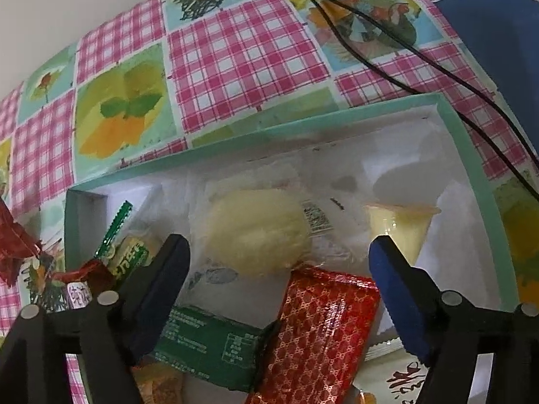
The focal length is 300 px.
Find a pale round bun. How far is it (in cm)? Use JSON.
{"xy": [256, 232], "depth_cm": 14.4}
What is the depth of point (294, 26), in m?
0.247
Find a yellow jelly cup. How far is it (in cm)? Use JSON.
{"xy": [401, 223], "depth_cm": 14.1}
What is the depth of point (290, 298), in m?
0.160
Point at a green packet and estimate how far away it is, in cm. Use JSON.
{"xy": [213, 344], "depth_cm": 14.2}
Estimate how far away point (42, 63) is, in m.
0.311
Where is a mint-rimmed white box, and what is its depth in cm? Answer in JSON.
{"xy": [458, 138], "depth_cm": 16.8}
